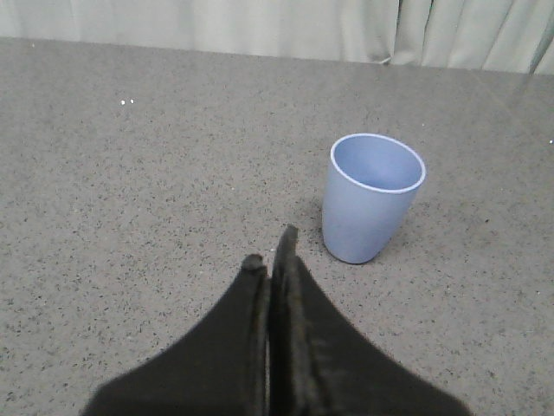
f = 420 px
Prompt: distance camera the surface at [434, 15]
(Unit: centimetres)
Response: 71.1 cm

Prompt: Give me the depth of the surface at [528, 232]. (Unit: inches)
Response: 18.1 in

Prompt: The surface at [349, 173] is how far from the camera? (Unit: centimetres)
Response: 39.6 cm

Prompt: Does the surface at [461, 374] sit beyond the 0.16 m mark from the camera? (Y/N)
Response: Y

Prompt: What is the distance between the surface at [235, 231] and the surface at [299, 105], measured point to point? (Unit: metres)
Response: 0.267 m

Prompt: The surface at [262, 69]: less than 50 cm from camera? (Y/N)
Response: N

